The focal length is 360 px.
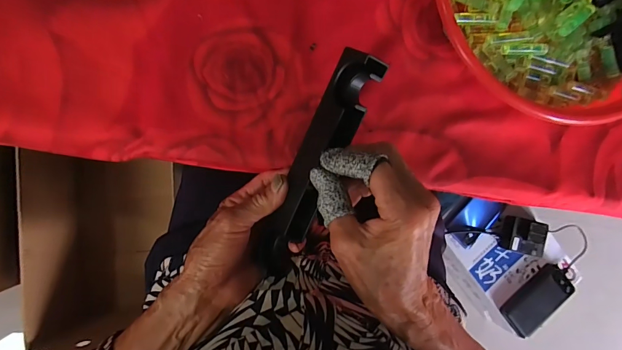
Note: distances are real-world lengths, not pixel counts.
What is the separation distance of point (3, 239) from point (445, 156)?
0.73 m

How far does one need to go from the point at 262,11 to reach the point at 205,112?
10.1 centimetres

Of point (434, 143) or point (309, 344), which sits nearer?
point (309, 344)

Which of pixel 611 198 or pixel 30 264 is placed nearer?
pixel 611 198

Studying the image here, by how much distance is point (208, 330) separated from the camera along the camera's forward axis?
29.6 cm

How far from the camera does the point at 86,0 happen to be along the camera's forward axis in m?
0.30

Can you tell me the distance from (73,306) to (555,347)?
1.99m

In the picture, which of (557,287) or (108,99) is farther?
(557,287)

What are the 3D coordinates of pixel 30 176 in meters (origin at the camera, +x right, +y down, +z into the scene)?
(-0.461, 0.003, 0.593)

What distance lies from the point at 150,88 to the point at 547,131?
1.176 ft

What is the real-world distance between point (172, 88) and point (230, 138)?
62 millimetres

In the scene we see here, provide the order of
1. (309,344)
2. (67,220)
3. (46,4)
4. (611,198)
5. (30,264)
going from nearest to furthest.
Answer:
1. (309,344)
2. (46,4)
3. (611,198)
4. (30,264)
5. (67,220)

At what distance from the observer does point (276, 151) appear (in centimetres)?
30.7

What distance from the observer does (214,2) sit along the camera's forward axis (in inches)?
12.12

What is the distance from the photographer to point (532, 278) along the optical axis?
0.77 meters

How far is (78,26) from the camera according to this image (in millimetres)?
302

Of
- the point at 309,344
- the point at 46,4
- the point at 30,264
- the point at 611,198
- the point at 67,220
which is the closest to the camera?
the point at 309,344

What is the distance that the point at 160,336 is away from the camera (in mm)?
284

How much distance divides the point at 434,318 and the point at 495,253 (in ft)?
1.93

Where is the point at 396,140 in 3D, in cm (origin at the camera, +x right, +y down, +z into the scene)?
(7.6, -3.0, 32.1)

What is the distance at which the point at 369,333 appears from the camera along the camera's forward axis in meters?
0.27

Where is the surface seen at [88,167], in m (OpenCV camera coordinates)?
(-0.464, -0.016, 0.751)

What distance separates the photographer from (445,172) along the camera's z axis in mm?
324
